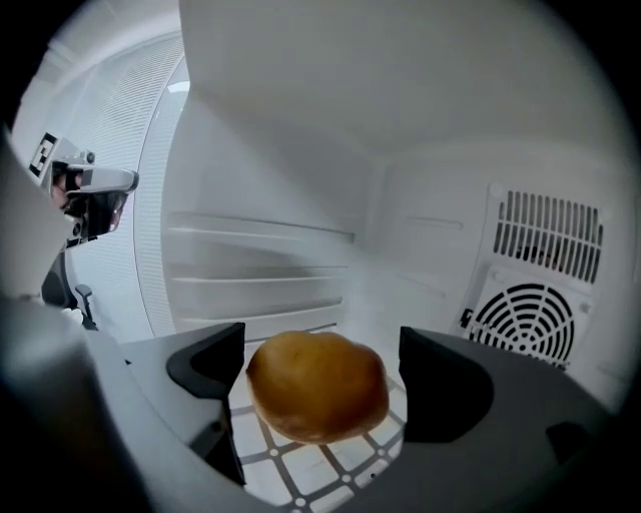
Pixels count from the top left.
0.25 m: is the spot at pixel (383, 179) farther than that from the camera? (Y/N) N
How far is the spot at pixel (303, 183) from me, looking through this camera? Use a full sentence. The range from the camera to the spot at pixel (303, 183) is 0.128 m.
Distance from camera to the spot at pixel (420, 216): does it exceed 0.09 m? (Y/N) Y
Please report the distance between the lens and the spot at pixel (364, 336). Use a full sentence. Looking through the camera, the spot at pixel (364, 336) is about 0.178 m away.
